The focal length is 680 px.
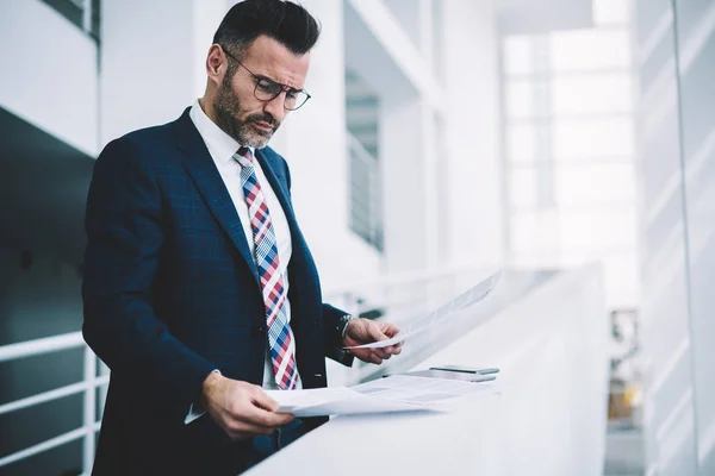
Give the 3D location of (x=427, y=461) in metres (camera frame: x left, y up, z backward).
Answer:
(-0.07, -0.21, -0.64)

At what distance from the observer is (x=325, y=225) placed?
11.1 feet

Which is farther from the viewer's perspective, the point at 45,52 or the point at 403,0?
the point at 403,0

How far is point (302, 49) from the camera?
114cm

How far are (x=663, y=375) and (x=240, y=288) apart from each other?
6.39 feet

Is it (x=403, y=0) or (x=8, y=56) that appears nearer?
(x=8, y=56)

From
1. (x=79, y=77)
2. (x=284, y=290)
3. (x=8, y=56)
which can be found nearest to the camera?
(x=284, y=290)

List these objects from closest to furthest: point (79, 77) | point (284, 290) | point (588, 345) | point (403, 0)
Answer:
point (284, 290) < point (79, 77) < point (588, 345) < point (403, 0)

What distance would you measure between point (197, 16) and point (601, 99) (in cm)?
1039

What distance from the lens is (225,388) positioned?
844 millimetres

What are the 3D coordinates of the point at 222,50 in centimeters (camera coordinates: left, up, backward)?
(22, 31, -112)

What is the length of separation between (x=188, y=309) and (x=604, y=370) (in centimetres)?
374

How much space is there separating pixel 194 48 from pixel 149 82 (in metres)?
0.20

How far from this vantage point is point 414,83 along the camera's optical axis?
5727 mm

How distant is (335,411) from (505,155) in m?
10.2

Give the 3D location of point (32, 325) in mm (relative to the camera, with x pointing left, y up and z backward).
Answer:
(1621, -437, -3395)

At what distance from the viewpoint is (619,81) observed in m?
11.4

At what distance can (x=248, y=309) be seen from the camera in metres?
1.05

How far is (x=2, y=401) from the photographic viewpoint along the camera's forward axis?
11.2ft

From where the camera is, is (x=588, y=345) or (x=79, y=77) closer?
(x=79, y=77)

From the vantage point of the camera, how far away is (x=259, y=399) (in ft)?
2.64

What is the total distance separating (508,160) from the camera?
1081cm

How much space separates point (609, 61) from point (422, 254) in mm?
7158
